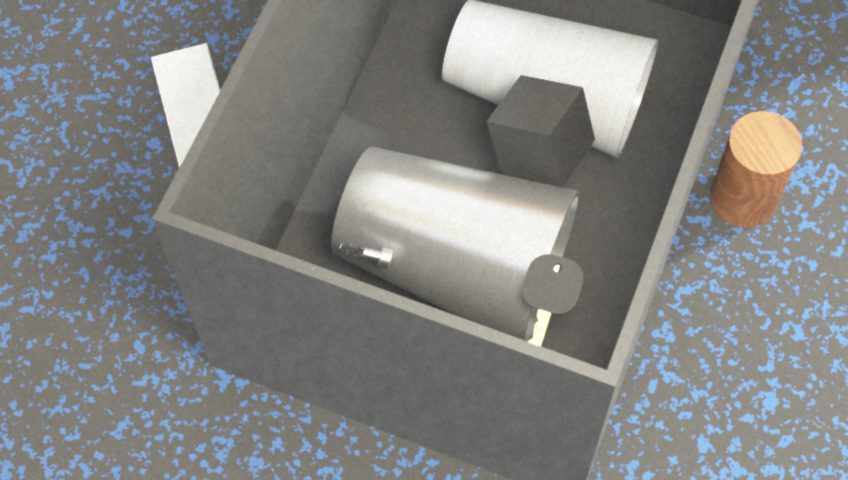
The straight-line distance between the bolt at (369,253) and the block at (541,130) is 102 millimeters.
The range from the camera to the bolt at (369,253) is 710 millimeters.
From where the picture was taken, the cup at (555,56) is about 764 millimeters away.
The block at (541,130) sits 712 millimeters from the camera.
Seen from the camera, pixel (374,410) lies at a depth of 718 millimeters.
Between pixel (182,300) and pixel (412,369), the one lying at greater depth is pixel (182,300).
